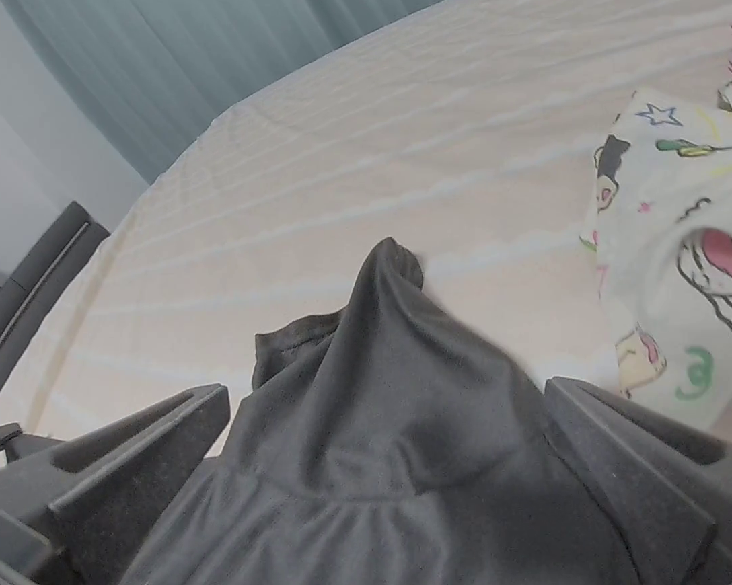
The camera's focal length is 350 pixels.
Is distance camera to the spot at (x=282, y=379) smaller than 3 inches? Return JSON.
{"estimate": false}

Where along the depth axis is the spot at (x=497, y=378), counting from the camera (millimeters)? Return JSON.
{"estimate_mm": 143}

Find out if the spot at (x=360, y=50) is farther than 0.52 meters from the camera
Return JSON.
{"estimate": true}

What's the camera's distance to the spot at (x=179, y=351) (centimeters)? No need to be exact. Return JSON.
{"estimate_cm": 31}

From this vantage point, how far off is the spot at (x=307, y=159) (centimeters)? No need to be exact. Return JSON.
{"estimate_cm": 43}

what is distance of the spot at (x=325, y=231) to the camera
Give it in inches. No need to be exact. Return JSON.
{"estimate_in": 12}

